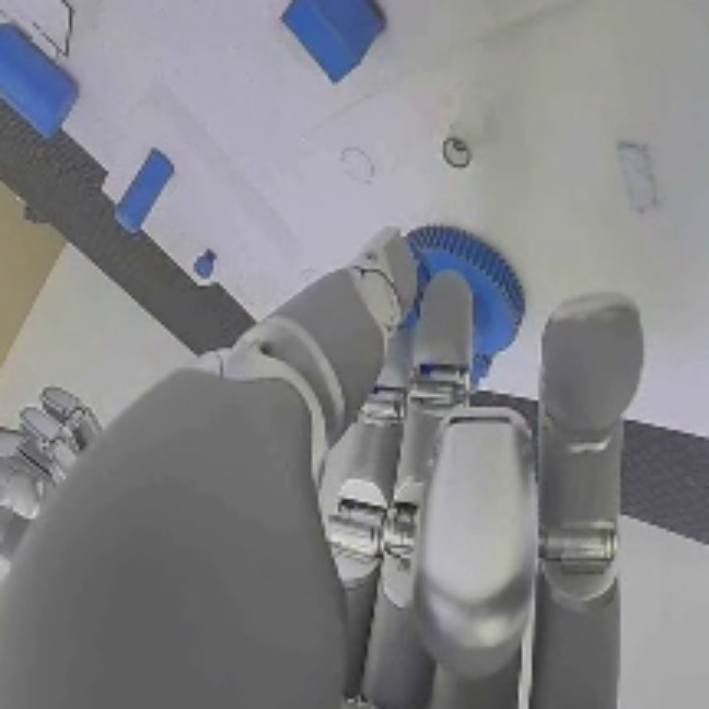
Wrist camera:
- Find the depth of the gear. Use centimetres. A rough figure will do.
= 17
